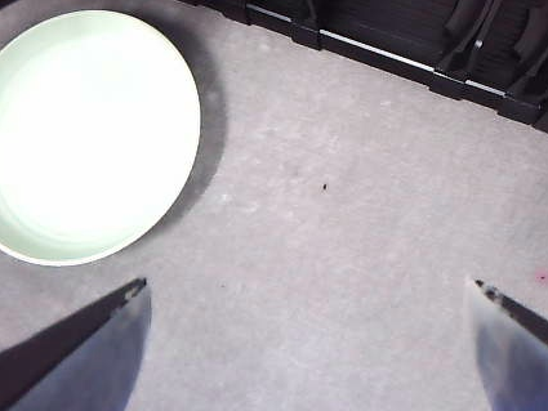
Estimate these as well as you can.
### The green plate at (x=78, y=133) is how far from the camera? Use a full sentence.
Relative to the camera, the green plate at (x=78, y=133) sits at a depth of 47.7 cm.

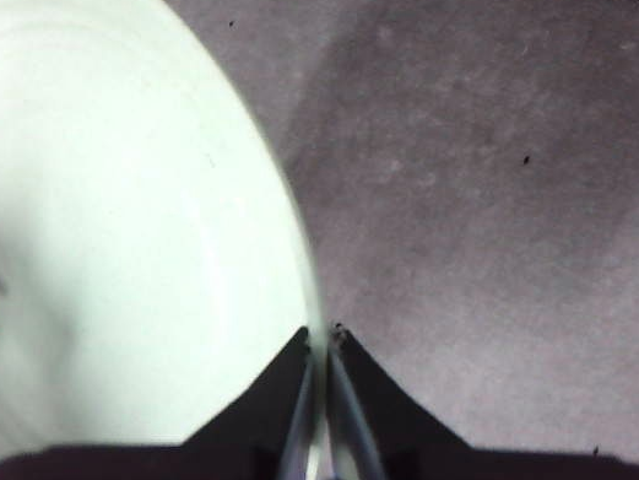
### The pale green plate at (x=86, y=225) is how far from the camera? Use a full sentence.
Relative to the camera, the pale green plate at (x=86, y=225) sits at a depth of 17.4 cm.

